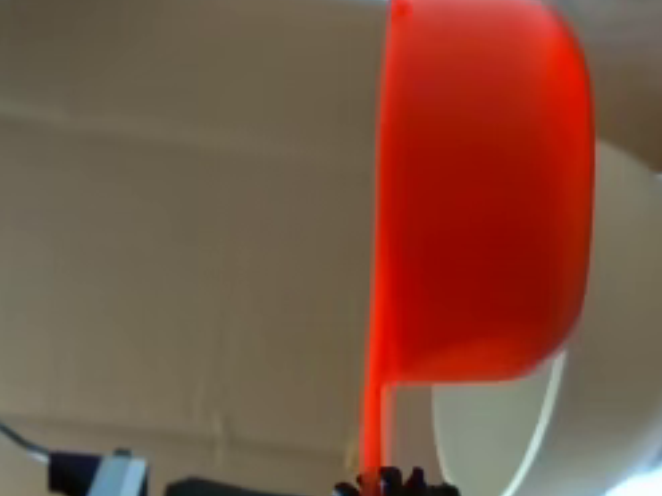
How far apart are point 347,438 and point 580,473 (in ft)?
2.892

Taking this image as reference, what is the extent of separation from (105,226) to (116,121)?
5.24 inches

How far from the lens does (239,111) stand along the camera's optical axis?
3.694 feet

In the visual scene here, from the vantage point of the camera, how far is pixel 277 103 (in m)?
1.129

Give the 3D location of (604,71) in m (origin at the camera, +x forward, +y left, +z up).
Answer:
(0.540, -0.172, 0.111)

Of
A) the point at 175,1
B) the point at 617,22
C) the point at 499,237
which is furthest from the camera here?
the point at 175,1

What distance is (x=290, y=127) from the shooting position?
113.4 cm

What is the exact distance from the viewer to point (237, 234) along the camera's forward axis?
3.732ft

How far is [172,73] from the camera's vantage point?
1115mm

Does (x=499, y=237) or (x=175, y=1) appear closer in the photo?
(x=499, y=237)

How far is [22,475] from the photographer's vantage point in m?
1.130

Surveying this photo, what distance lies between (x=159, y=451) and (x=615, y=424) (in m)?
0.935

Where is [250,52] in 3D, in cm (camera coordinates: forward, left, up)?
(112.1, 10.2, 25.0)

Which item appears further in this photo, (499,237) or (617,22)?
(617,22)

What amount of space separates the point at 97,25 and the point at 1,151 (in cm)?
19.9

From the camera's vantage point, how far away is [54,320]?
1.122m

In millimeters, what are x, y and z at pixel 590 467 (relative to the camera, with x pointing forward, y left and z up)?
(309, -94, -79)

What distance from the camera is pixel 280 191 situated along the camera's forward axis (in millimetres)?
1138

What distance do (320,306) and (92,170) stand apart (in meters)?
0.340

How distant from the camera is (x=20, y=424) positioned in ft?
3.706

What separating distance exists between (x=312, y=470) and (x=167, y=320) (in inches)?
11.04

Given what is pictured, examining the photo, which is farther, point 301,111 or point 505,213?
point 301,111

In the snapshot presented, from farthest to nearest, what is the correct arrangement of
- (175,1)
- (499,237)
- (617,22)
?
(175,1) → (617,22) → (499,237)
